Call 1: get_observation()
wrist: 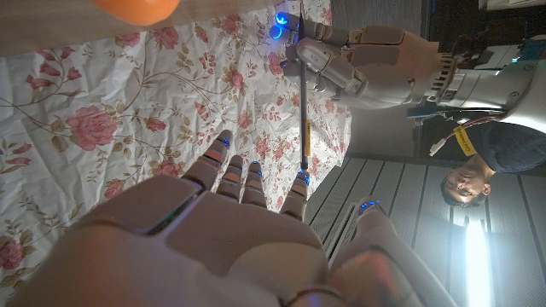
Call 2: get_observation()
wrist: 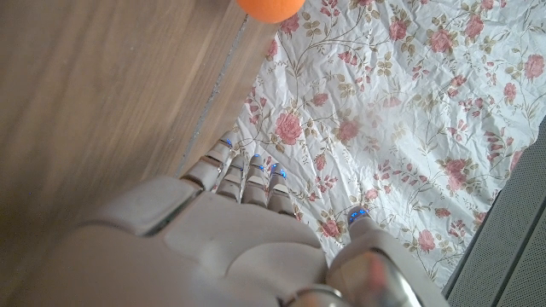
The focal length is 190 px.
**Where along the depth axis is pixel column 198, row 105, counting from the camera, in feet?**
Around 0.8ft.

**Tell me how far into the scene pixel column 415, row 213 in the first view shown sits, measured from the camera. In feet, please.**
Around 5.0ft.

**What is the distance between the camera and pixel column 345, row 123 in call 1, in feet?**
Around 3.9ft.

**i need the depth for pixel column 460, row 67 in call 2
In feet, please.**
Around 1.7ft.

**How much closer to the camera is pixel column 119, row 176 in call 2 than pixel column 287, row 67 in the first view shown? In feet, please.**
0.1ft.

